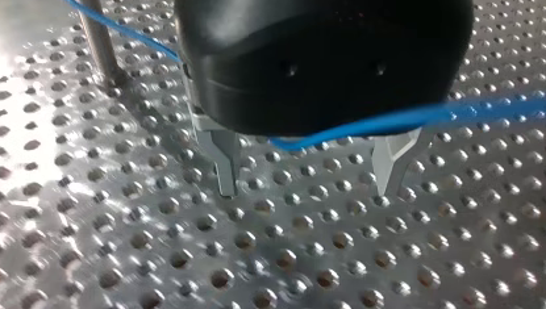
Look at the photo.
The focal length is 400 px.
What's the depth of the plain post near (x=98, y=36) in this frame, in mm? 216 millimeters
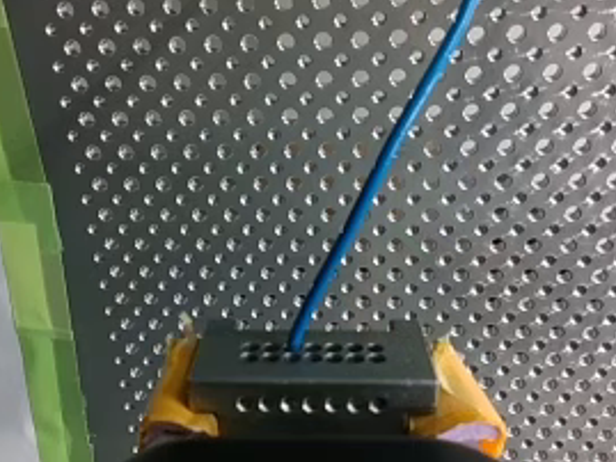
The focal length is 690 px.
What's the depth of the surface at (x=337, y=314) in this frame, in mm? 444 millimeters
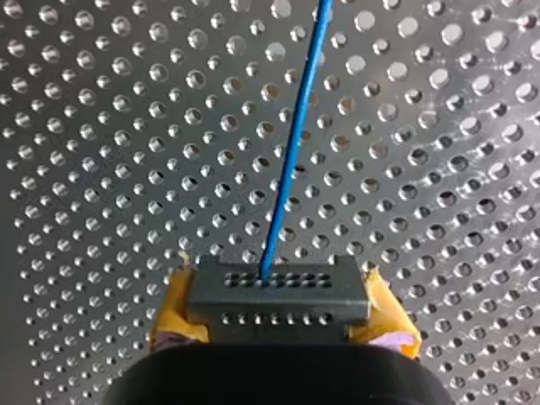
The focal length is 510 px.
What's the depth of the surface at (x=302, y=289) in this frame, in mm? 118 millimeters
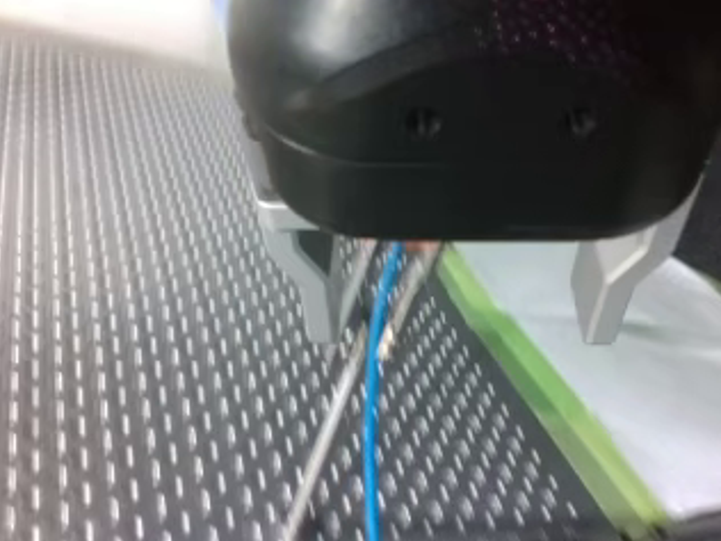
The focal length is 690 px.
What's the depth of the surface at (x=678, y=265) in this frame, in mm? 839 millimeters
